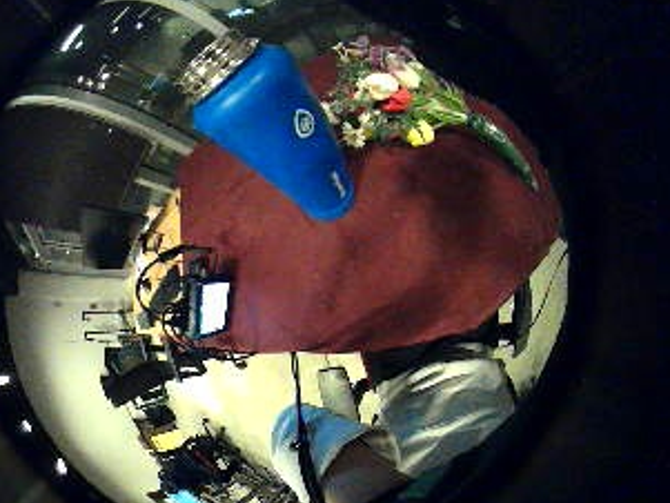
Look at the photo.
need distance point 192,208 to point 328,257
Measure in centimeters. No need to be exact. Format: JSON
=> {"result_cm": 52}
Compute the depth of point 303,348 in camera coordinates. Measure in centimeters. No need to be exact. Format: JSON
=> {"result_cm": 33}
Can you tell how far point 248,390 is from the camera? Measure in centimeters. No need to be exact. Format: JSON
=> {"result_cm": 120}
